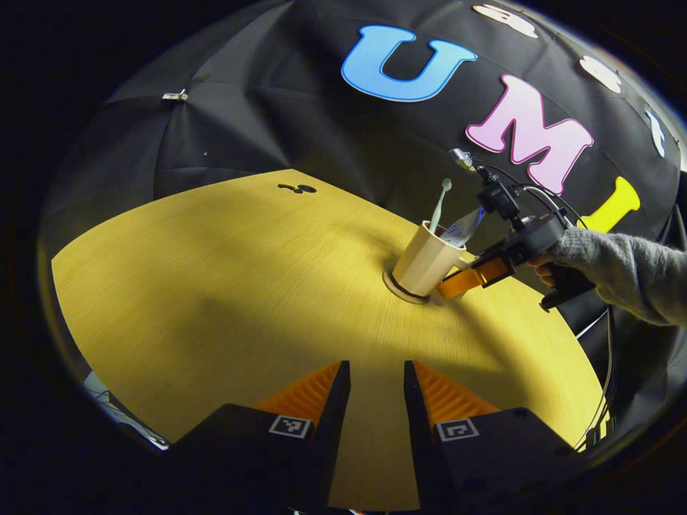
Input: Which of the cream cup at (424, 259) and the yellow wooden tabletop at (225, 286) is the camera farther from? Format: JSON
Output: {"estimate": "cream cup"}
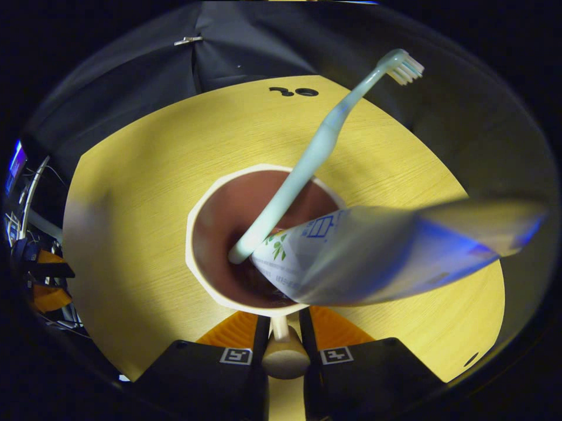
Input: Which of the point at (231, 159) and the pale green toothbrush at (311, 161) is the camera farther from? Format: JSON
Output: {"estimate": "point at (231, 159)"}
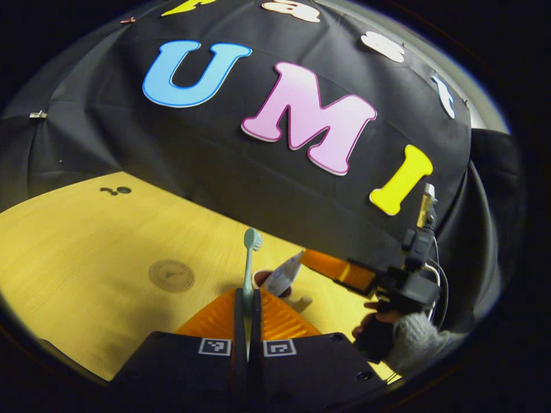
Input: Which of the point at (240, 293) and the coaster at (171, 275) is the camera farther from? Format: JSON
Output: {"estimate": "coaster at (171, 275)"}
